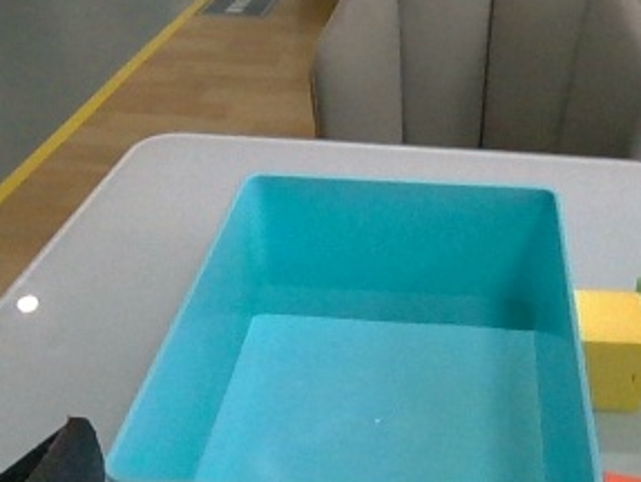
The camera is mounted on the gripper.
If I'm looking through this camera, how far away is point (637, 18) (cm)? Digits only.
97.8
I want to know how far point (222, 427) is from the camera. Measure in cm. Digits only.
58.8
Compute the norm of the vector from point (286, 402) to point (358, 275). Measure in cm. Digits only.
13.7
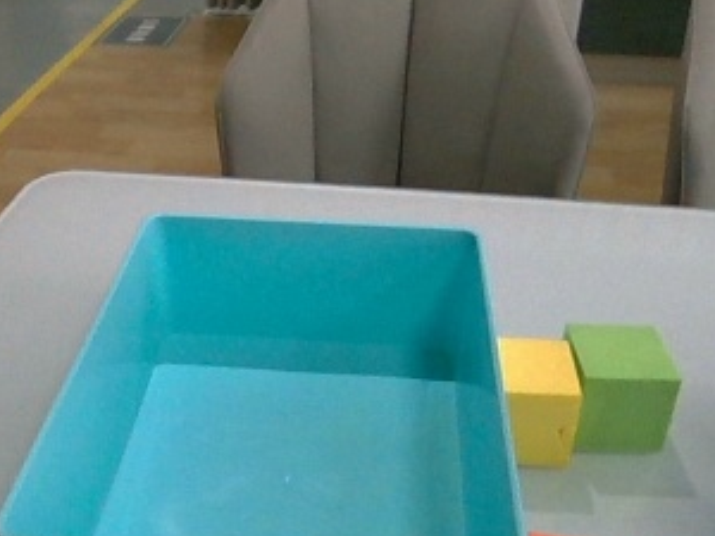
If I'm looking through this camera, how far away is point (346, 191) (cm)? Digits only.
99.2
I want to know how far point (325, 370) is from the camera. Measure in cm. Digits only.
68.2
Compute the norm of the vector from point (406, 13) to point (325, 370). Measure in cm. Digits only.
50.2
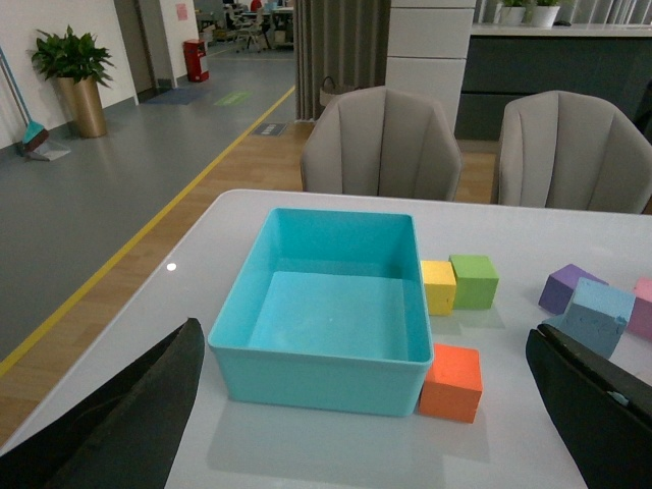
If I'm looking through this camera, how far away is point (554, 369) (cm)? Digits only.
8.9
I want to know how far point (367, 289) is from the camera. Measure in cm. Digits only.
65.0
Compute the norm of the vector from point (459, 319) to point (419, 323). Measure in cm. Digits only.
14.4
